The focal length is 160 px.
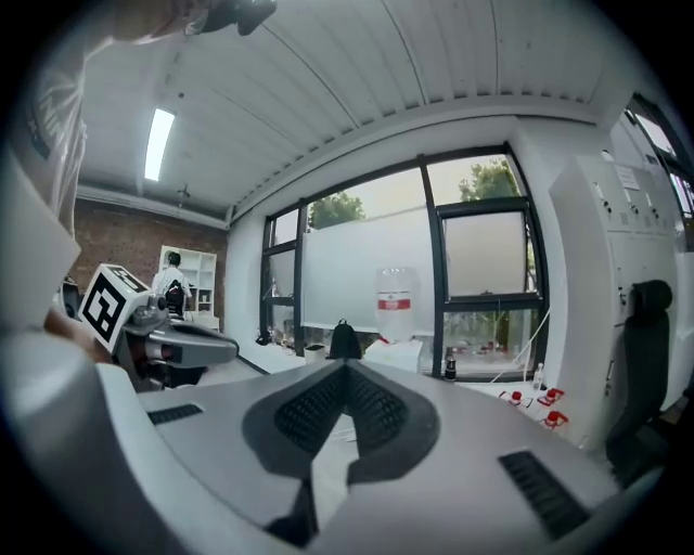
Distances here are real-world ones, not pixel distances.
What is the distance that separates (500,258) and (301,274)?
2.202 metres

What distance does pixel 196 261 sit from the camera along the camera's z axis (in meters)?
2.258

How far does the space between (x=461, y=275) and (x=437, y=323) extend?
47.0 centimetres

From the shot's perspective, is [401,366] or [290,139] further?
[290,139]

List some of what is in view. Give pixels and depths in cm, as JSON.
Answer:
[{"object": "dispenser", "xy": [396, 352], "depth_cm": 81.8}]

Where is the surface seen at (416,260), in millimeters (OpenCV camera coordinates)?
(628, -168, 1452)

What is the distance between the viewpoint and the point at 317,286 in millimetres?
2022

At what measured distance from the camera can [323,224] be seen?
2080 millimetres

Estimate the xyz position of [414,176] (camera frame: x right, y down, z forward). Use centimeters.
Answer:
(70.2, -110.4, 152.2)

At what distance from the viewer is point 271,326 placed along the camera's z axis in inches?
96.80

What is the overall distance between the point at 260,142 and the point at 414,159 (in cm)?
177.6

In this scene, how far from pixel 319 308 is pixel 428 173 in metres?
1.927

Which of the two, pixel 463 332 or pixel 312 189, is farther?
pixel 312 189

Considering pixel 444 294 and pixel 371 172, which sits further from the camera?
pixel 371 172

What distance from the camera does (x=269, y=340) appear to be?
2.302 meters

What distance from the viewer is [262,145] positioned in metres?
1.508

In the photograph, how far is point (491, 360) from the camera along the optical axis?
43.57 inches

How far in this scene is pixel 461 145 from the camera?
1185 millimetres
